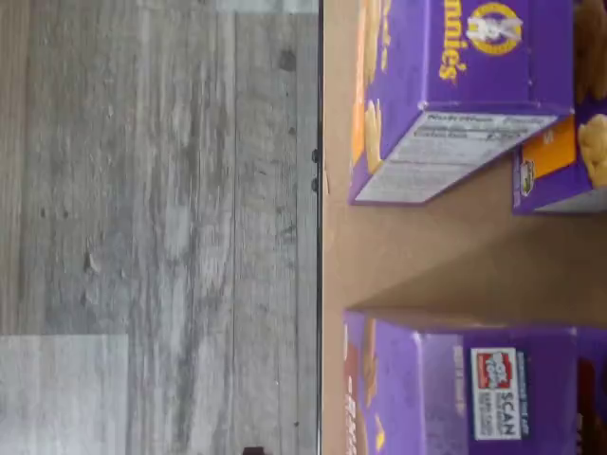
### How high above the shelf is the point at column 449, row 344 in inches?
7.9

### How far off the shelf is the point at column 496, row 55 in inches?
7.9

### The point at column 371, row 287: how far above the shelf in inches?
0.0

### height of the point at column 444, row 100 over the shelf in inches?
7.8

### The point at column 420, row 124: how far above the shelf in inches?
7.2

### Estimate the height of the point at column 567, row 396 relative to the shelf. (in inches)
7.9

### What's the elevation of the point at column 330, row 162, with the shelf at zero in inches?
0.0

